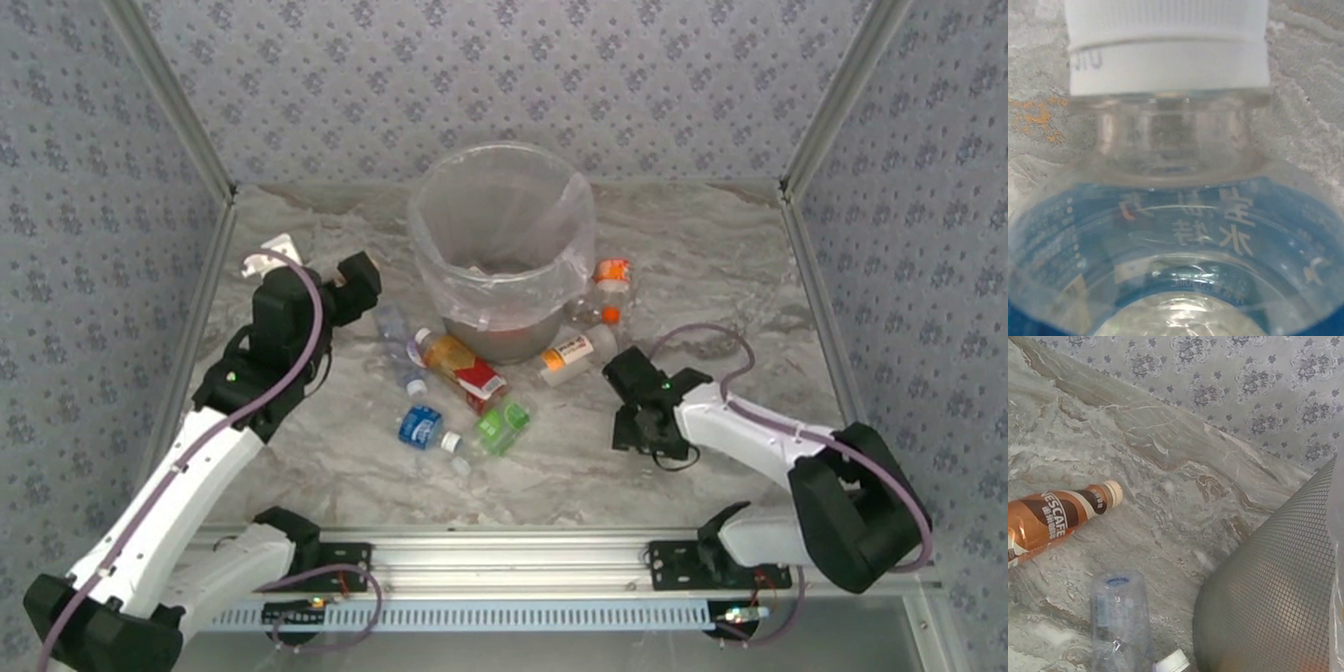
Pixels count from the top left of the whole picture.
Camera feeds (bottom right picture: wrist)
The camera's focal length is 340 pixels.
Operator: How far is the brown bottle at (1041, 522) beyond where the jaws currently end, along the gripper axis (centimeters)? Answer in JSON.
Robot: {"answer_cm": 20.0}
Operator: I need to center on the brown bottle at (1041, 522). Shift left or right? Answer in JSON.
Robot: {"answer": "left"}
